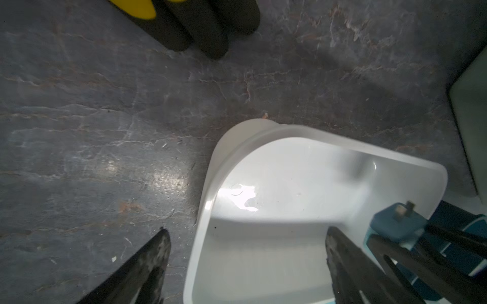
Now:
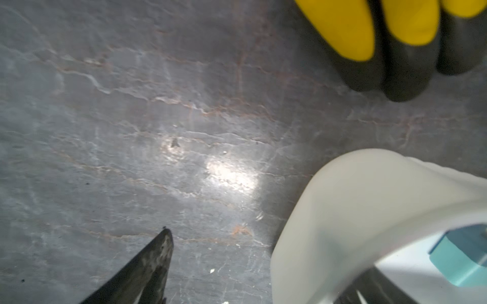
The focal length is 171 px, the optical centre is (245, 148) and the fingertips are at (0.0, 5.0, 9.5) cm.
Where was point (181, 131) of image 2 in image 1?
[14, 107]
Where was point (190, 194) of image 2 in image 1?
[52, 176]
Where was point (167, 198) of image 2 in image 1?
[25, 186]
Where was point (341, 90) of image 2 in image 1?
[171, 54]
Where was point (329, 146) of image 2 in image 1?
[183, 107]
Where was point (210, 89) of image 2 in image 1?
[33, 60]
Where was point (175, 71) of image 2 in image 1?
out of view
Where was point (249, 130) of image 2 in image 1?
[94, 99]
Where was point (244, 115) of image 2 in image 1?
[83, 84]
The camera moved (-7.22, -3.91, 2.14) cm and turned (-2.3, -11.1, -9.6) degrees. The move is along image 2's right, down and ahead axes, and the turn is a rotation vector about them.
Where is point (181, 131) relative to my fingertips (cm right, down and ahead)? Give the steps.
Same point in image 1: (14, 107)
Lens distortion: small
Without the rotation = (14, 107) rotated by (2.3, 11.1, 9.6) degrees = (95, 80)
Disparity in x = 95 - 181 = -86 px
Pixels from centre = 95 - 245 = -150 px
Depth = (focal length * move right - pixels from centre * move ahead) / disparity = (171 * (-7.22) - (-150) * 2.14) / (-86) = (-1234.62 - (-321)) / (-86) = -913.62 / (-86) = 10.6 cm
Right of the camera = (x - centre x) * depth / focal length = (181 - 245) * 10.6 / 171 = -4.0 cm
Down from the camera = (y - centre y) * depth / focal length = (131 - 148) * 10.6 / 171 = -1.1 cm
From the fingertips = (right, down, depth) - fingertips = (-4.0, -1.1, 10.6) - (0.0, 5.0, 9.5) = (-4.0, -6.1, 1.1) cm
Between the fingers? no
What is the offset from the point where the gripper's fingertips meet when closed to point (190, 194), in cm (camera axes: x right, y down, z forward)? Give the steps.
Same point in image 1: (52, 176)
Lens distortion: small
Without the rotation = (52, 176) rotated by (2.3, 11.1, 9.6) degrees = (114, 140)
Disparity in x = 114 - 190 = -76 px
Pixels from centre = 114 - 245 = -131 px
Depth = (focal length * move right - pixels from centre * move ahead) / disparity = (171 * (-7.22) - (-131) * 2.14) / (-76) = (-1234.62 - (-280.34)) / (-76) = -954.28 / (-76) = 12.6 cm
Right of the camera ~ -4.0 cm
Down from the camera ~ 3.2 cm
From the fingertips = (right, down, depth) - fingertips = (-4.0, 3.2, 12.6) - (0.0, 5.0, 9.5) = (-4.0, -1.8, 3.1) cm
Between the fingers? no
